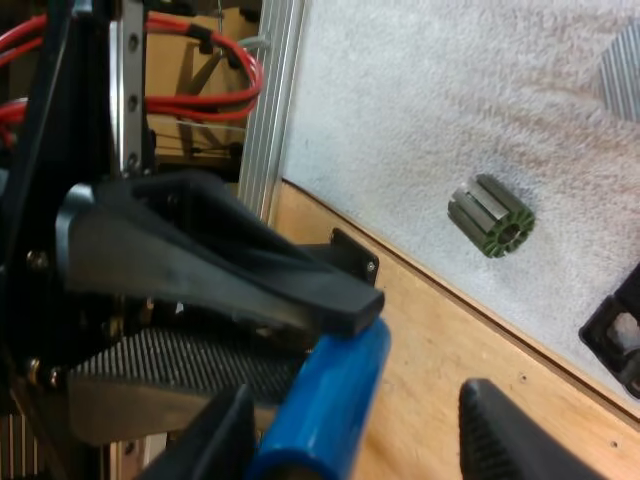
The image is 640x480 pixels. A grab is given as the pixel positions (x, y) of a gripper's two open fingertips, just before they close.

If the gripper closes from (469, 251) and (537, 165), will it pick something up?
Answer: Yes

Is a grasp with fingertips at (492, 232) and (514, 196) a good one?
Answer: No

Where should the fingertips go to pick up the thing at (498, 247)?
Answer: [[479, 258], [529, 166]]

